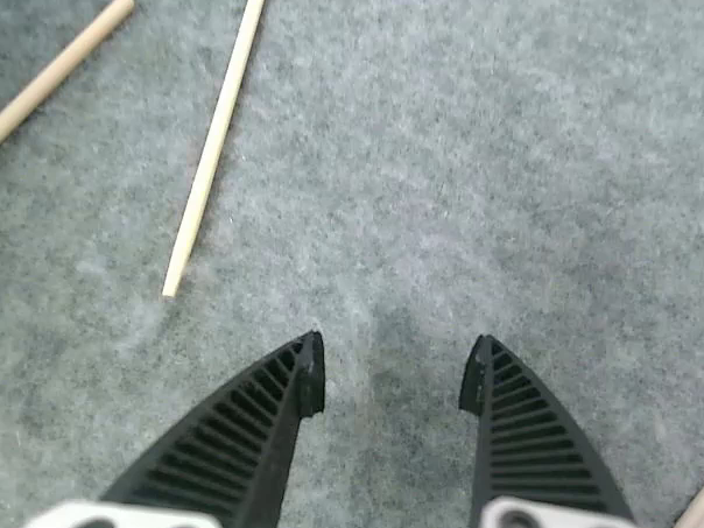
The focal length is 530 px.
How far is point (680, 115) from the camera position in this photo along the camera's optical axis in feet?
0.691

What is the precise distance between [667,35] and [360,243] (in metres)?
0.161

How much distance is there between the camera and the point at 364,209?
18.6 centimetres

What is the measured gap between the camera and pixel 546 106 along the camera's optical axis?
20.6 centimetres

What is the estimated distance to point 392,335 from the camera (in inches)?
6.86

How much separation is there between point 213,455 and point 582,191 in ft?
0.534

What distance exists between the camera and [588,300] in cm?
18.4

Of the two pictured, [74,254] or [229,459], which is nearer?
[229,459]

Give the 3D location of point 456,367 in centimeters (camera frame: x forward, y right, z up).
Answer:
(17.3, 3.4, -3.4)

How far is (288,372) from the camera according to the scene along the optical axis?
4.53 inches

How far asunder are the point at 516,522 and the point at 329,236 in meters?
0.120

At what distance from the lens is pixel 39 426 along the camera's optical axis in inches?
6.12

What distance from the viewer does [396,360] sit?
17.2 cm

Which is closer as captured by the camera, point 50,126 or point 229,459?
point 229,459

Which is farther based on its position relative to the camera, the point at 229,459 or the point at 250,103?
the point at 250,103

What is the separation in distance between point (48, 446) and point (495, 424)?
0.130m

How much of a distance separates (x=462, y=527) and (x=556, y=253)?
0.314ft

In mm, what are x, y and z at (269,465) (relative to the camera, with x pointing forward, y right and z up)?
(94, -15, -36)

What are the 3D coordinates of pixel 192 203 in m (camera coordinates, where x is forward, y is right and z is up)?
(0.174, -0.052, 0.020)

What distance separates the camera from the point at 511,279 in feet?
0.603

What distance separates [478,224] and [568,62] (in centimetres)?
8.2
